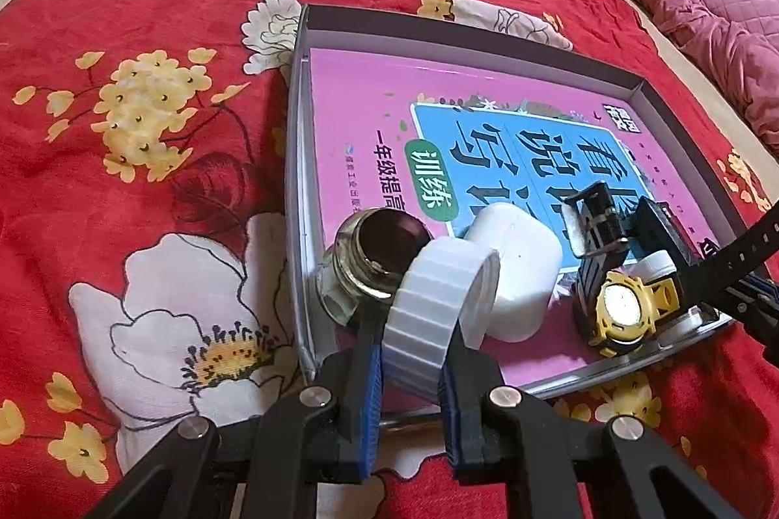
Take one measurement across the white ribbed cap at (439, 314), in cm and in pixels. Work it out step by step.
True size ≈ 4.5 cm
Opposite edges: (412, 392), (466, 240)
Size in pixels = sqrt((466 - 412)^2 + (392 - 240)^2) = 161 px
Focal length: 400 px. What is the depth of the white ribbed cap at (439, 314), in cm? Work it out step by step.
Depth = focal length * true size / size in pixels = 400 * 4.5 / 161 = 11.2 cm
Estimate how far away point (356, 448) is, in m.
0.067
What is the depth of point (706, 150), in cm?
36.4
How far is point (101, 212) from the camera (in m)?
0.134
